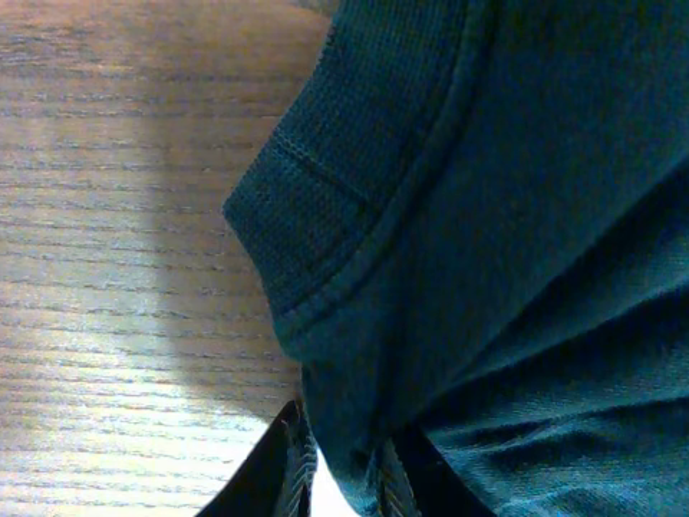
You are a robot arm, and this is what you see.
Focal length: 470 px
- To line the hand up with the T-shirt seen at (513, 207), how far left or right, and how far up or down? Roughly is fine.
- The alignment correction needed for the T-shirt seen at (513, 207) in the end effector's frame is 0.03 meters to the right and 0.04 meters up.
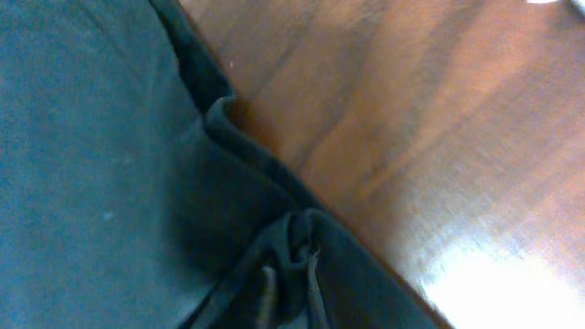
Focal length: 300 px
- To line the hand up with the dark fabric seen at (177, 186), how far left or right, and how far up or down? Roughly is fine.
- The alignment correction needed for the dark fabric seen at (177, 186) in the end effector's frame is 0.04 meters to the left and 0.02 meters up.
